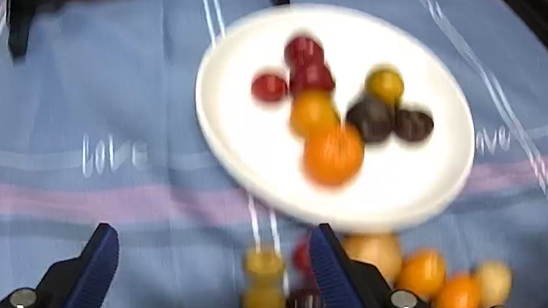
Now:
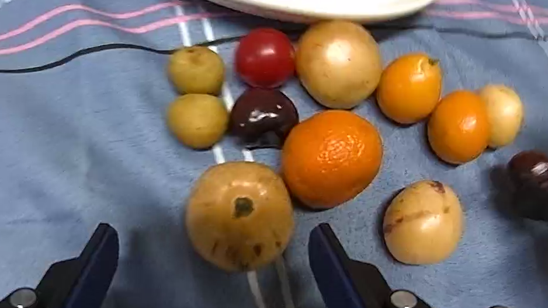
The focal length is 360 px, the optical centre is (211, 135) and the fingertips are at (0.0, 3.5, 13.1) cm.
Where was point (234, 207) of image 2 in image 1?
out of view
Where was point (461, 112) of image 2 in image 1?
[457, 294]
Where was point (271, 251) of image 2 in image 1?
out of view
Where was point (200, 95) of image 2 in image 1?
[266, 288]
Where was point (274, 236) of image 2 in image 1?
out of view
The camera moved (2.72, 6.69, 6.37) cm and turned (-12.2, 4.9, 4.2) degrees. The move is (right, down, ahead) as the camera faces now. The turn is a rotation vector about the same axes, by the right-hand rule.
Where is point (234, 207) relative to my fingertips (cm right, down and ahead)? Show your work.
Same point in image 1: out of view, so can't triangulate
Estimated depth ~ 13.4 cm
Right of the camera = (x - centre x) * depth / focal length = (234 - 211) * 13.4 / 360 = 0.9 cm
Down from the camera = (y - centre y) * depth / focal length = (207 - 135) * 13.4 / 360 = 2.7 cm
From the fingertips = (right, down, depth) - fingertips = (0.9, 2.7, 13.4) - (0.0, 3.5, 13.1) = (0.9, -0.8, 0.3) cm
Between the fingers? maybe
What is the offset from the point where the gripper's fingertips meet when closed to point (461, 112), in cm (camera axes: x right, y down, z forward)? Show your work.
Same point in image 1: (457, 294)
Lens distortion: too large to triangulate
Estimated depth ~ 15.1 cm
Right of the camera ~ 12.7 cm
Down from the camera ~ -1.2 cm
From the fingertips = (right, down, depth) - fingertips = (12.7, -1.2, 15.1) - (0.0, 3.5, 13.1) = (12.7, -4.7, 2.0) cm
Between the fingers? no
